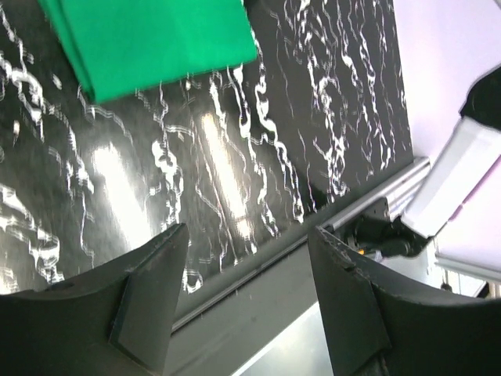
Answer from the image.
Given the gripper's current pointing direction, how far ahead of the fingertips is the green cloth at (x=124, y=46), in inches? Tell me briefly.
Roughly 9.3 inches.
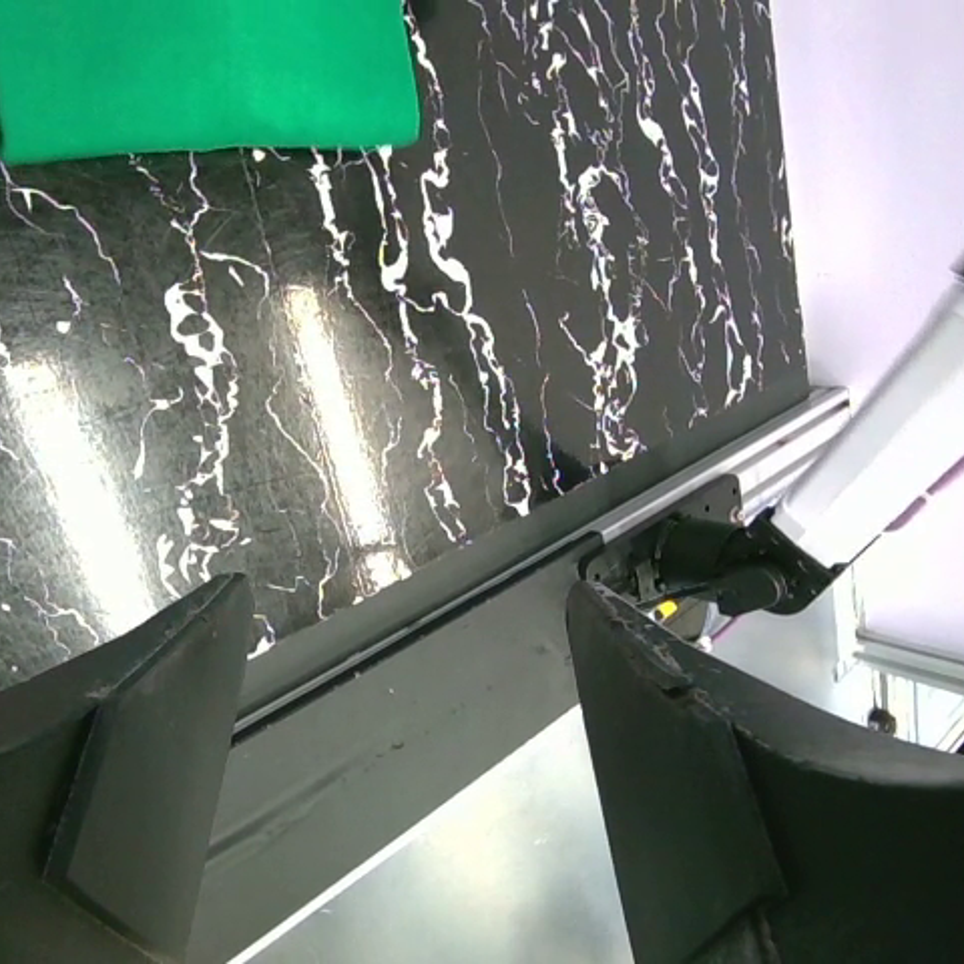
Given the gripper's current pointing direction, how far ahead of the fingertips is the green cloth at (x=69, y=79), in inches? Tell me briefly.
Roughly 10.4 inches.
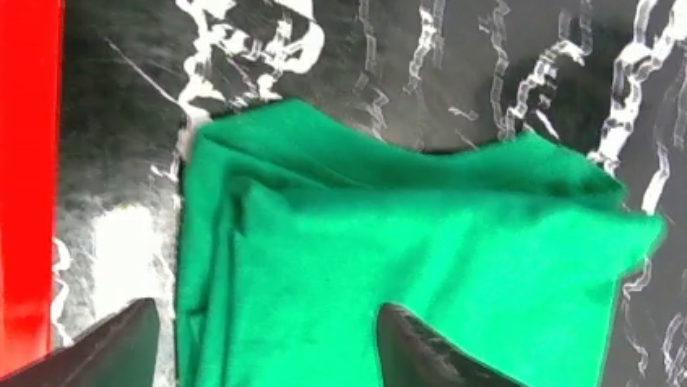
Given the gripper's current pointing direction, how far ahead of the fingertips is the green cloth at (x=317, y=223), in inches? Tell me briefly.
Roughly 3.0 inches.
